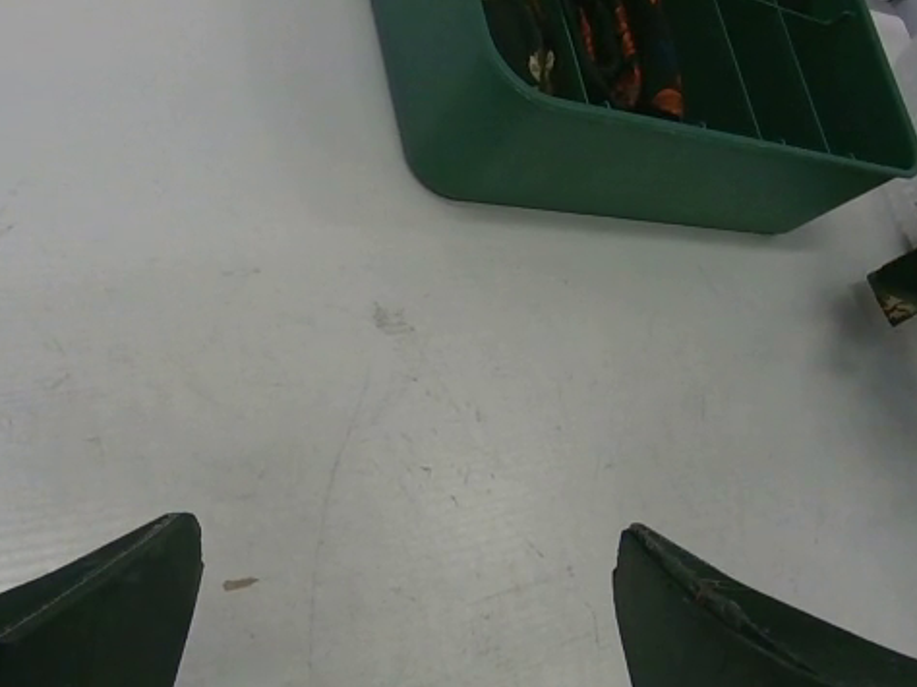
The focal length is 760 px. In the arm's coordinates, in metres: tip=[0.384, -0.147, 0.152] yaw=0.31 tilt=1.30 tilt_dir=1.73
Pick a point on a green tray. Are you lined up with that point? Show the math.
Green tray: pixel (796, 126)
Going straight down, the gripper lands at: (231, 626)
Gap right in the picture ≈ 0.277 m
Gap up in the picture ≈ 0.297 m
Picture right, in the arm's axes = (cos(yaw), sin(yaw)) = (cos(0.31), sin(0.31)) = (0.952, 0.305)
Picture up, in the arm's axes = (-sin(yaw), cos(yaw)) = (-0.305, 0.952)
Move = gap right * picture right + gap up * picture up = 0.277 * (0.952, 0.305) + 0.297 * (-0.305, 0.952) = (0.173, 0.367) m
Target = tip + move = (0.384, -0.147) + (0.173, 0.367) = (0.557, 0.220) m
Distance to move = sqrt(0.173^2 + 0.367^2) = 0.406 m
Lined up (within 0.02 m)? 0.406 >= 0.02, so no
